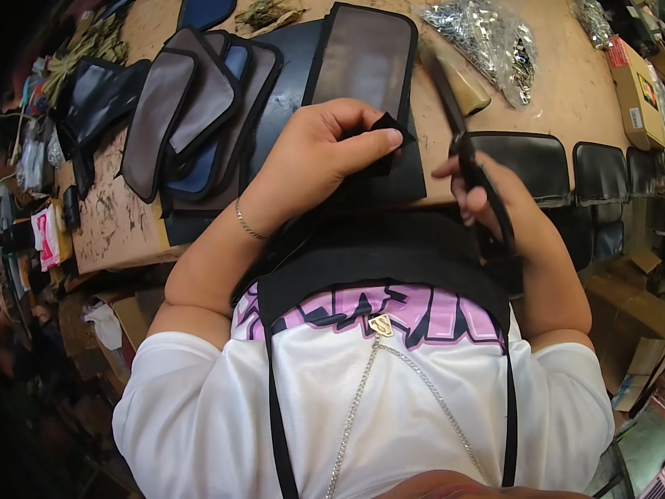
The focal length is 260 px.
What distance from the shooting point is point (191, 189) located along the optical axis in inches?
12.20

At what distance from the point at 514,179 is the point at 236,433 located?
0.977ft

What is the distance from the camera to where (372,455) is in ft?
0.411

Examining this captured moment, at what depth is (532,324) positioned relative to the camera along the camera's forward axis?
0.799ft

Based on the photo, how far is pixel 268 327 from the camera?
0.629 feet

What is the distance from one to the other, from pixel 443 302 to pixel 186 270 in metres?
0.250

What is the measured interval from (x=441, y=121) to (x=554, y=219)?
0.520 meters

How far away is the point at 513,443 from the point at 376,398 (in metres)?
0.113

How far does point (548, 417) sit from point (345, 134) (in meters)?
0.279

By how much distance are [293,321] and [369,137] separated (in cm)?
14.7

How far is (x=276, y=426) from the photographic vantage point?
13.4 cm

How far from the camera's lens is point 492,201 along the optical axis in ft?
0.559

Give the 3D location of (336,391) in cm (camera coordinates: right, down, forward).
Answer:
(0.0, 9.9, 16.1)

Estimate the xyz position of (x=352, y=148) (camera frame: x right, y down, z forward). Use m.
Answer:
(0.013, -0.070, 0.168)

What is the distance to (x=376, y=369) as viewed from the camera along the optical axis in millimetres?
175

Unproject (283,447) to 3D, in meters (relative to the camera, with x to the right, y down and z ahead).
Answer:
(-0.036, 0.125, 0.125)

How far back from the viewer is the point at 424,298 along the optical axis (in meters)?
0.192

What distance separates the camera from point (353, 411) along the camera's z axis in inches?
5.95
